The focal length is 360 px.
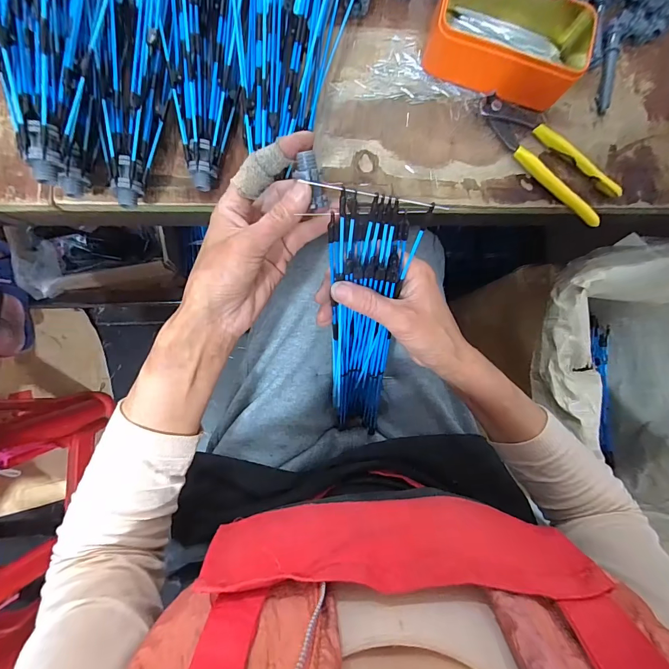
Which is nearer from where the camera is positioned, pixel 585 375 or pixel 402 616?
pixel 402 616

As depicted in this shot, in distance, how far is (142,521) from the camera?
30.1 centimetres

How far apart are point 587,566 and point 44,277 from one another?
96.8 centimetres

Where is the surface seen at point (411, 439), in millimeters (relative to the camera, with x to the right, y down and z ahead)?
(92, 124, 427)

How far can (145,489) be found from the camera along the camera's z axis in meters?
0.29

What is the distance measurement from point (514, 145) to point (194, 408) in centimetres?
39.3

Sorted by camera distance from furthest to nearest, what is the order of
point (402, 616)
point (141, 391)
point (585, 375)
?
point (585, 375) → point (141, 391) → point (402, 616)

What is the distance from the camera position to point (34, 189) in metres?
0.31

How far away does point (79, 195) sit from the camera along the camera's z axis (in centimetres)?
30.3

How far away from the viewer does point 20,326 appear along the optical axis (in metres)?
0.79

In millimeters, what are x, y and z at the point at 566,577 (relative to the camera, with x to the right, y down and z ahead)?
(129, 135, 200)

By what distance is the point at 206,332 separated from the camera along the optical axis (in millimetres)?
265

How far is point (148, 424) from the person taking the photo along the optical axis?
0.921 feet

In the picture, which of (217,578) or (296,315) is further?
(296,315)

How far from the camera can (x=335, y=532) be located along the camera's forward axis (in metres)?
0.24

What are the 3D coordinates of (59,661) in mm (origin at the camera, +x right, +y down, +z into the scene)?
(-159, 190, 209)

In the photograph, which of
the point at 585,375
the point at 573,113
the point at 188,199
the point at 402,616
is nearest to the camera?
the point at 402,616

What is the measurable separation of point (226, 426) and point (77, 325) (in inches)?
33.03

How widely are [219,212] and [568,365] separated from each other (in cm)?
40.6

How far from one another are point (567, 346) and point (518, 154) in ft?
0.71

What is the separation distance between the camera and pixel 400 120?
35.5cm

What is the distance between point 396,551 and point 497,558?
61 mm

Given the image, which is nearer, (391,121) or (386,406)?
(391,121)
